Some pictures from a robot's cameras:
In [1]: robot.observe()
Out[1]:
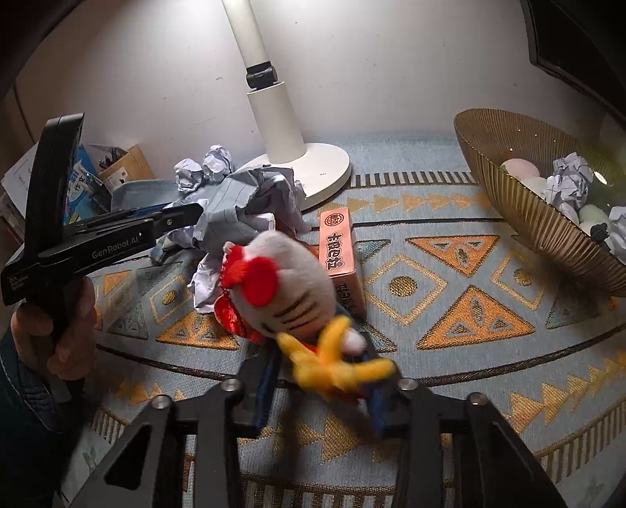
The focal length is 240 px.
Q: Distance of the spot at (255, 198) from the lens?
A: 11.8 centimetres
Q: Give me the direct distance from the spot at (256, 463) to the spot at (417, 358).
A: 10.9 centimetres
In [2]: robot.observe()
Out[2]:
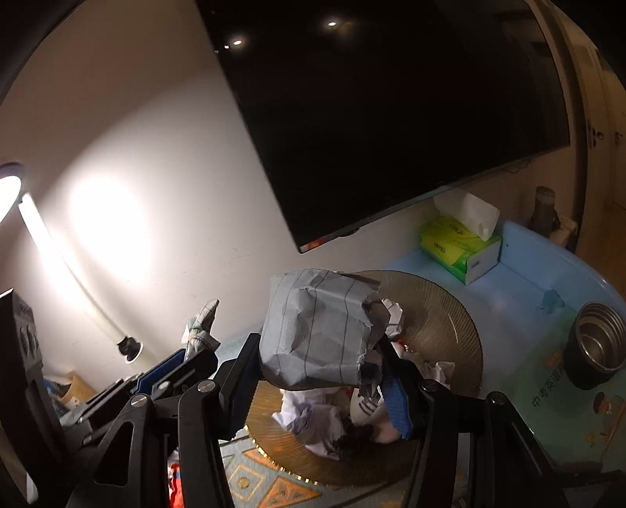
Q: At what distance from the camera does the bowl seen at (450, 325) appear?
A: 23.8 centimetres
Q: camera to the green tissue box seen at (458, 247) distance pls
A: 33.9 centimetres
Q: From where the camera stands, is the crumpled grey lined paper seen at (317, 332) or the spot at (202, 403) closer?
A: the spot at (202, 403)
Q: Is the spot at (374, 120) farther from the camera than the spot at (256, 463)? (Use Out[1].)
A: yes
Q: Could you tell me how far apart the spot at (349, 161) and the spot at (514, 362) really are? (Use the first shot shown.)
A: 24.2 centimetres
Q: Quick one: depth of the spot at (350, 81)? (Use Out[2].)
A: 17.7 centimetres
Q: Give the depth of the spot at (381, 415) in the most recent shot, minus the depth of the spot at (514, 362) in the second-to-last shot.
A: 9.0 centimetres
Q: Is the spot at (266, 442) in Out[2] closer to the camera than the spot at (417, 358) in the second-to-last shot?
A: no
